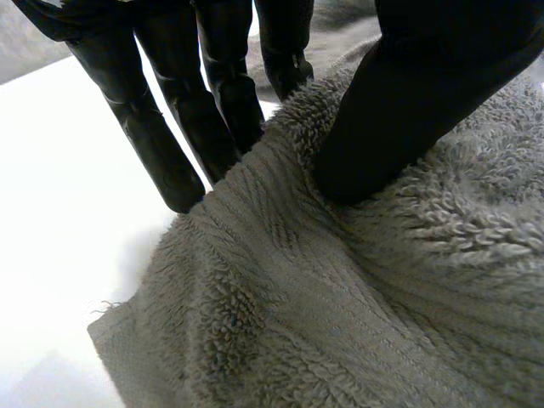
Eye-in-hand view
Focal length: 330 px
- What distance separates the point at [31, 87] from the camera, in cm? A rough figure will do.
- approximately 45 centimeters
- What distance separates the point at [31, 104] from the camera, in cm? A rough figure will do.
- approximately 38 centimeters
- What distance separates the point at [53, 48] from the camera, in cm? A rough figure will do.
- approximately 56 centimeters
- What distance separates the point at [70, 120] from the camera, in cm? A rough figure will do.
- approximately 32 centimeters
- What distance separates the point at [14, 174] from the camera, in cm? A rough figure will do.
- approximately 25 centimeters
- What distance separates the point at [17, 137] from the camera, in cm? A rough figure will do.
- approximately 31 centimeters
